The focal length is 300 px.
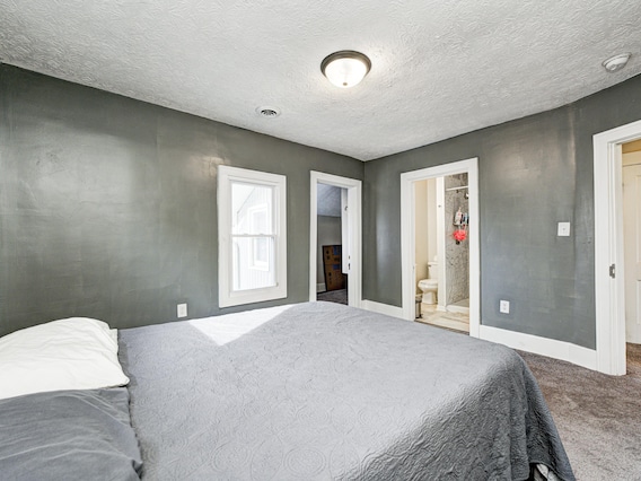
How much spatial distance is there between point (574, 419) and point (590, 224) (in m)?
1.70

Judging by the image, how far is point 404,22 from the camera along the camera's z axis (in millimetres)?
1722

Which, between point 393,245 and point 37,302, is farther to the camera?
point 393,245

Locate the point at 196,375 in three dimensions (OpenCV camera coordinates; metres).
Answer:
(-0.51, 0.55, 1.21)

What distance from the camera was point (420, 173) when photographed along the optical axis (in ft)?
13.3

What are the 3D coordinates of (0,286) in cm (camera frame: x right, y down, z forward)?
(-223, 32, 204)

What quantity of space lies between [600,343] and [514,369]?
2.04 metres

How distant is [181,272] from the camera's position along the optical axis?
2.86 m

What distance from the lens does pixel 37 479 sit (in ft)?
1.82

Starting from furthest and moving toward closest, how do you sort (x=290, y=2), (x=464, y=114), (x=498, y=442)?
(x=464, y=114)
(x=290, y=2)
(x=498, y=442)

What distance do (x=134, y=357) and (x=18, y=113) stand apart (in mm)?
2081

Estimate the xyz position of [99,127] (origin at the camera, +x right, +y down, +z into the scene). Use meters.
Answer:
(-1.83, -0.94, 2.44)

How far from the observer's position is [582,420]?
1984 millimetres

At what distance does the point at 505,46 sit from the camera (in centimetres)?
197

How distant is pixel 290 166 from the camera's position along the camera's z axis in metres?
3.76

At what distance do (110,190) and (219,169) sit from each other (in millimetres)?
1007

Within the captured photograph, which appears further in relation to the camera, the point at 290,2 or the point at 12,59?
the point at 12,59

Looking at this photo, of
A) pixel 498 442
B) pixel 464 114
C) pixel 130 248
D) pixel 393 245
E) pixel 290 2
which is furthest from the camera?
pixel 393 245

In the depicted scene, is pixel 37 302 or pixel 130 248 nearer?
pixel 37 302

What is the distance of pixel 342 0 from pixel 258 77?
3.08 ft

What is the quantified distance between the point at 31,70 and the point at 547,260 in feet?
15.5

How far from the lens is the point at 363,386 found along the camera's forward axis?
112 cm

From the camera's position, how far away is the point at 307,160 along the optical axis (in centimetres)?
395
